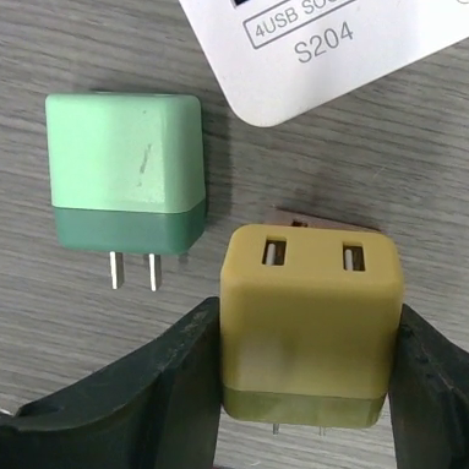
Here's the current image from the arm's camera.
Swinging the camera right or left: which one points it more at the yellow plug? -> right
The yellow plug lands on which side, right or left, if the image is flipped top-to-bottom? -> right
